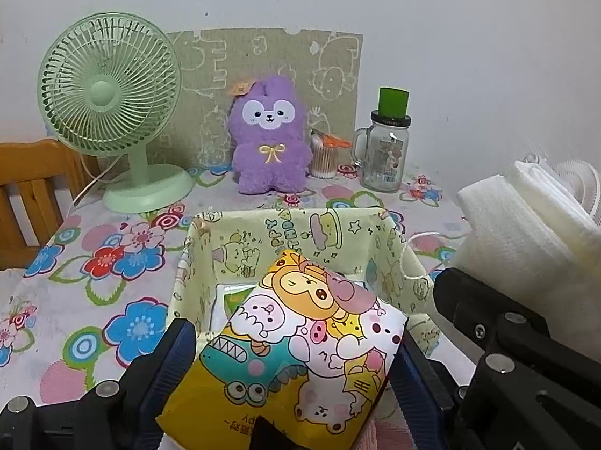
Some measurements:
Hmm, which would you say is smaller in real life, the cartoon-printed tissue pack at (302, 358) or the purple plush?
The cartoon-printed tissue pack.
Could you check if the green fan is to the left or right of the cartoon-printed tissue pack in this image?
Left.
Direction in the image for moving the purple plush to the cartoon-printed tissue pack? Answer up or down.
Down.
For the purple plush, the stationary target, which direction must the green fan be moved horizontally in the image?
Right.
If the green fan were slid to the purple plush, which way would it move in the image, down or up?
Down.
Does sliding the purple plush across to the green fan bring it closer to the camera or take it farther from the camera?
Closer.
